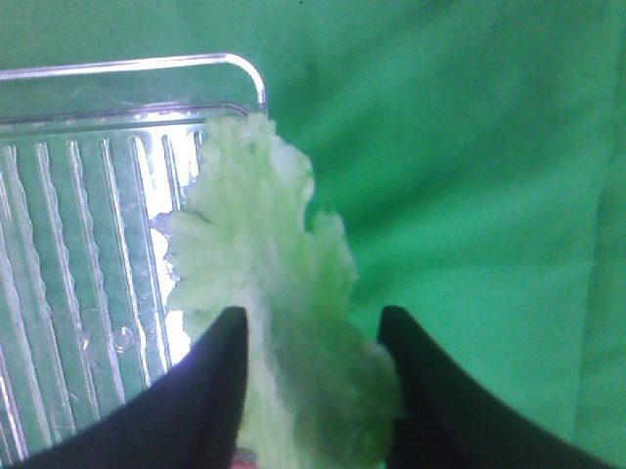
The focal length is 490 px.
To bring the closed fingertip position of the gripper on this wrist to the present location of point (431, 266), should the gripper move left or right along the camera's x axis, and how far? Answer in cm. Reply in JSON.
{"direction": "right", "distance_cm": 4.4}

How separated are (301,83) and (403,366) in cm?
10.6

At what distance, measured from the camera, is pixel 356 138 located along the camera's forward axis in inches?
6.79

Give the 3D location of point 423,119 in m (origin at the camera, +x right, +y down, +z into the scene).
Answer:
(0.038, -0.034, 0.171)

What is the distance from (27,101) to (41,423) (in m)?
0.126

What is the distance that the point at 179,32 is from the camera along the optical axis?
16.4cm

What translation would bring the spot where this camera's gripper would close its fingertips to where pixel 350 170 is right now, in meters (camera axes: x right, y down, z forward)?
(0.013, -0.048, 0.055)

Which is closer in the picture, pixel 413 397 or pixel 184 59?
pixel 413 397

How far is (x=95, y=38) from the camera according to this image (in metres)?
0.164

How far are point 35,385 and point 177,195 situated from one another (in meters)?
0.096

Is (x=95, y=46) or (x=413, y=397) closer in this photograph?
(x=413, y=397)

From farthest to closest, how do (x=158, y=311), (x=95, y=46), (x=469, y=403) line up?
(x=158, y=311) → (x=95, y=46) → (x=469, y=403)

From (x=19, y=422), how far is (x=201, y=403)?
165 mm

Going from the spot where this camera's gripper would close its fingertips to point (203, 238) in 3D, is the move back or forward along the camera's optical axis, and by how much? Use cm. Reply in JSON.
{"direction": "forward", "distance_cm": 4.7}

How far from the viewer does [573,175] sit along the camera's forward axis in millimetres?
176

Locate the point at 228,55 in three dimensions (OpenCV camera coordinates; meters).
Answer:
(-0.029, -0.055, 0.165)

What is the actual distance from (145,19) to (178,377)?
12.6 cm

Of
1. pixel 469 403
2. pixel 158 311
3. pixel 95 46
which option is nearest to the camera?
pixel 469 403

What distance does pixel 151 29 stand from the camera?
16.3 cm

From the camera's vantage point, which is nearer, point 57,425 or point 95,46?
point 95,46

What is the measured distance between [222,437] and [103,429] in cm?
2.7

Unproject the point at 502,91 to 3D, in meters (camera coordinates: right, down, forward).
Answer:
(0.065, -0.043, 0.169)

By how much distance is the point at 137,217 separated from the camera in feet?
0.584

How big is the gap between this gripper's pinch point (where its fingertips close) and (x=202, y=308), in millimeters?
70

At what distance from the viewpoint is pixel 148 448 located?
0.209 feet

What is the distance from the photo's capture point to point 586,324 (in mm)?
189

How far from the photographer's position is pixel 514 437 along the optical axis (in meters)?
0.069
